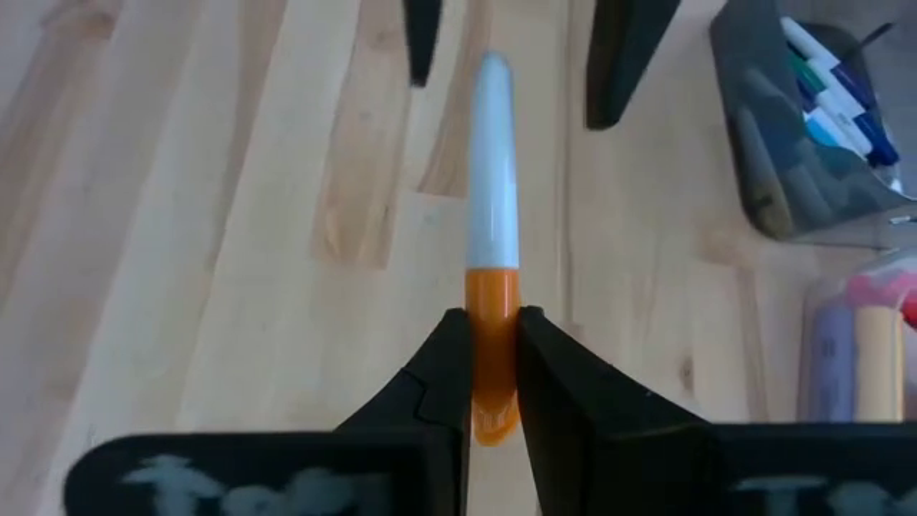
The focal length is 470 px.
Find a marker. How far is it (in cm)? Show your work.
Position in the image: (492, 274)
Endpoints: (492, 53), (492, 445)
Size in pixels = 445 − 53 = 392 px
True size ≈ 9.0 cm
Distance from the camera = focal length × true size ÷ size in pixels = 470 × 9.0 ÷ 392 = 10.8 cm
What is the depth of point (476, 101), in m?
0.11
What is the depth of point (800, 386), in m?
0.26
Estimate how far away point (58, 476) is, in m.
0.20
